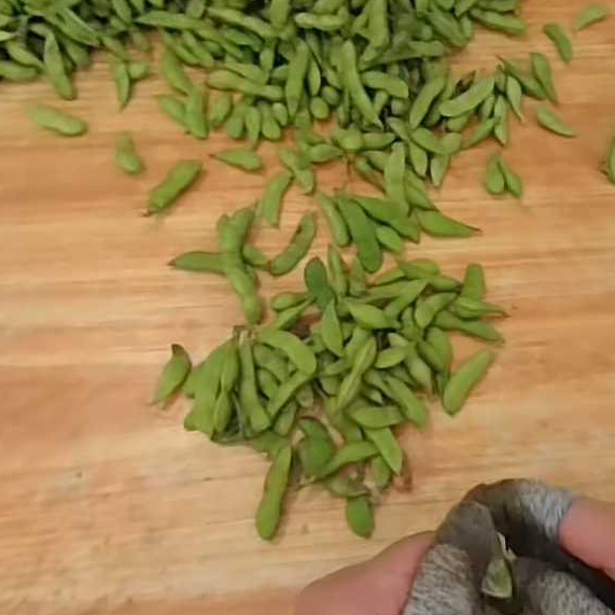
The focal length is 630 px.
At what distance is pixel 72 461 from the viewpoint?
35.2 cm

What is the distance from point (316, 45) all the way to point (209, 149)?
0.098 metres

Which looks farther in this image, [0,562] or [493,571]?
[0,562]

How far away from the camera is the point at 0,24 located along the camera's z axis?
45.7 cm

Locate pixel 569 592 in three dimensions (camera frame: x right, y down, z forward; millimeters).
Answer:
(96, 104, 213)

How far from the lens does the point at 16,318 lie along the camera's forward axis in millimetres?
395

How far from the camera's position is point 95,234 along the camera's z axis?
0.409 metres

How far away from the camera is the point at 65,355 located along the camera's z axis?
0.378 meters

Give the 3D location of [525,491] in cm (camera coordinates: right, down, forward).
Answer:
(8.6, 7.2, 23.3)

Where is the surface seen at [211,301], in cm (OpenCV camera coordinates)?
(-5.1, -0.3, 38.6)

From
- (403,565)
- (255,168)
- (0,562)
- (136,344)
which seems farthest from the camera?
(255,168)

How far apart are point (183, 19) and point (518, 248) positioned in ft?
0.939

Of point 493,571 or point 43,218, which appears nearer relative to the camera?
point 493,571

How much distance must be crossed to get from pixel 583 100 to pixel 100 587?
405 mm

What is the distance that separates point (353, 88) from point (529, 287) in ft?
0.551

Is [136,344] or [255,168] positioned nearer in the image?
[136,344]

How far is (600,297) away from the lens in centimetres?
34.3

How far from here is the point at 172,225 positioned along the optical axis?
1.335 ft

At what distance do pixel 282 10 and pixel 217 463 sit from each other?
0.281 meters

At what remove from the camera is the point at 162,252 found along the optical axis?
40.0 cm

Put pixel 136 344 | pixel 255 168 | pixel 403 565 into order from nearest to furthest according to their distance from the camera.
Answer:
pixel 403 565, pixel 136 344, pixel 255 168

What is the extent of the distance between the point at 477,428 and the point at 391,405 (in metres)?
0.048

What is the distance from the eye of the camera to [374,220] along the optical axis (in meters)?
0.375
